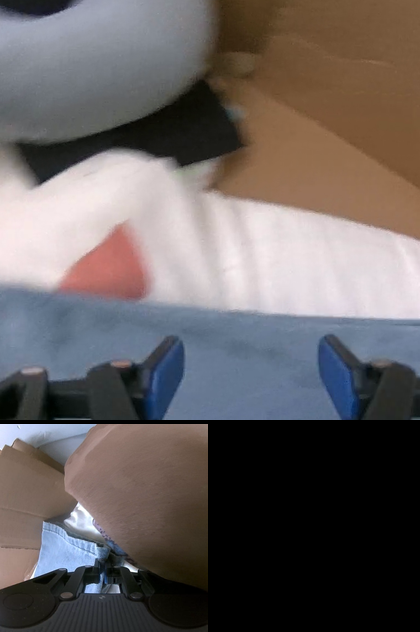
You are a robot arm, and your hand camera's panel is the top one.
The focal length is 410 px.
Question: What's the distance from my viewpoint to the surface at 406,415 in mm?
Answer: 66mm

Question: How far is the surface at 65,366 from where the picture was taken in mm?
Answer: 215mm

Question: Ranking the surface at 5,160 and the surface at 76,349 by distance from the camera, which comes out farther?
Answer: the surface at 5,160

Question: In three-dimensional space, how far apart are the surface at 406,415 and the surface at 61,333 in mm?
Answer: 205mm

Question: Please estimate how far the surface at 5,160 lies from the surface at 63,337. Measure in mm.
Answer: 134mm

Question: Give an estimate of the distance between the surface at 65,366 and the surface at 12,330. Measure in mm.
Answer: 40mm

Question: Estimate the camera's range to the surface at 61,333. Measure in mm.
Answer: 224mm

